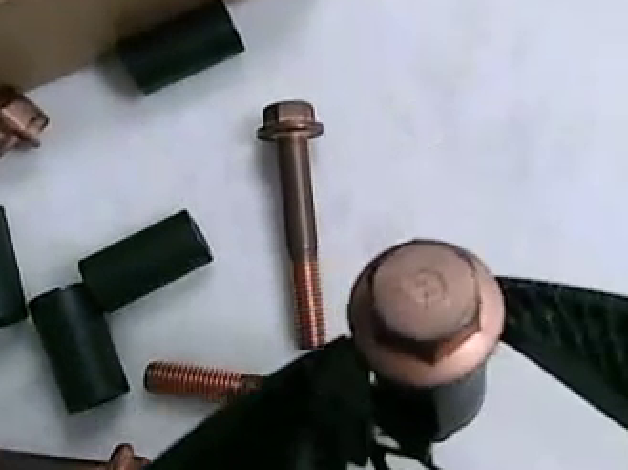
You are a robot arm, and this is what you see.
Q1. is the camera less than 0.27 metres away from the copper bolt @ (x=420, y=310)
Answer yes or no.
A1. yes

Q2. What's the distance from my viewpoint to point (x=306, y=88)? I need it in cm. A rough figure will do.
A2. 28 centimetres

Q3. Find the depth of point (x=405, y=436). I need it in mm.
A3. 136 millimetres

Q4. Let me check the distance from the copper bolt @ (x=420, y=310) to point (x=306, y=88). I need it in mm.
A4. 175 millimetres

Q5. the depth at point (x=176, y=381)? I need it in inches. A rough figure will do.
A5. 10 inches

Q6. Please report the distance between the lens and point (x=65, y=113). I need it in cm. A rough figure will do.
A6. 28 centimetres

